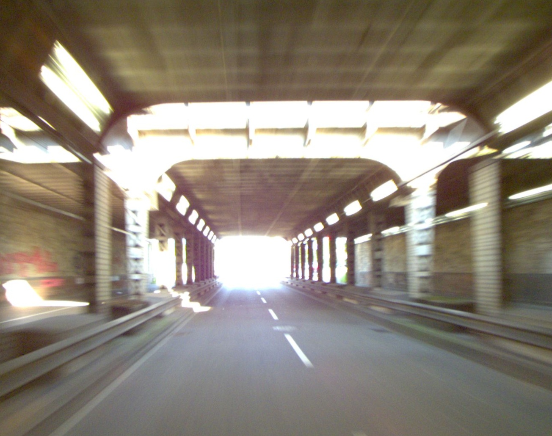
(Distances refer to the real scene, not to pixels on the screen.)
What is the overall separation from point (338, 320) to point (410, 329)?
9.63 feet

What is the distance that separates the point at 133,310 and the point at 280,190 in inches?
352

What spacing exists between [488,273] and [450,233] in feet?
47.9

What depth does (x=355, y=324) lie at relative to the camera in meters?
11.1

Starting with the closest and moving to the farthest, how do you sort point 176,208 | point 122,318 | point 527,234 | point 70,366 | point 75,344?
point 70,366
point 75,344
point 122,318
point 176,208
point 527,234

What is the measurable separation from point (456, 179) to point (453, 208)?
595cm

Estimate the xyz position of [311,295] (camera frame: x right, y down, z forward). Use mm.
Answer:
(1837, 4312, 21036)

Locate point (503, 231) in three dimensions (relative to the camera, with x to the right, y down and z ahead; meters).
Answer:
(4.24, 0.31, 7.76)

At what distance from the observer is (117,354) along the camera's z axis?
6.56m

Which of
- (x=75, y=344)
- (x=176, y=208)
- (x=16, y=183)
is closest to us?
(x=75, y=344)

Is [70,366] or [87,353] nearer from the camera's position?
[70,366]

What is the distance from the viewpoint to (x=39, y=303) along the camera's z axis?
15.5 m

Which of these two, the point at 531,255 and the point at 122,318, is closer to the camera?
the point at 122,318

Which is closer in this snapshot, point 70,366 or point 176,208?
point 70,366

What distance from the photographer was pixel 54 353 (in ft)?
14.7

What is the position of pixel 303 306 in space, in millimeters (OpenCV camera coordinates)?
(1039, 3672, 15662)

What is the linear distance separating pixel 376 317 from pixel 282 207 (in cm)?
978

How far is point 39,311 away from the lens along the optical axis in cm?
1282

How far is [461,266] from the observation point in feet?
66.6

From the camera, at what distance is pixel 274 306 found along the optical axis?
51.4 ft

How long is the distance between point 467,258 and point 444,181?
6.62 m

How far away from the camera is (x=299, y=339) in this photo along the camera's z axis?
8.52 m

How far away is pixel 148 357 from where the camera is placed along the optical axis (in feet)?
23.6
